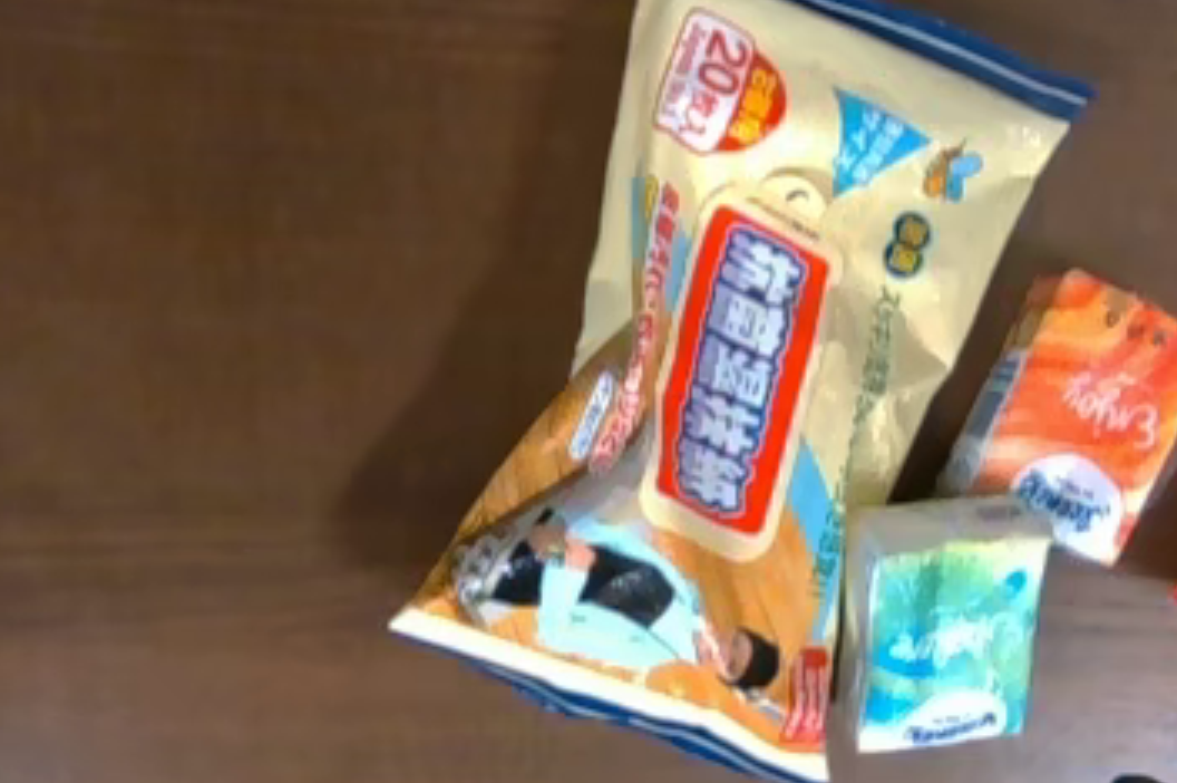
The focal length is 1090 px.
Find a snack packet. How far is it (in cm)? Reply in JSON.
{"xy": [837, 138], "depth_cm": 30.3}
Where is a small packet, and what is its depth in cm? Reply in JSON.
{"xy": [1095, 379], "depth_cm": 31.7}
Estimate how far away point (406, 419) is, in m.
0.33
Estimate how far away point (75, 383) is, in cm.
32.0
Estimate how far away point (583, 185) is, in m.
0.33
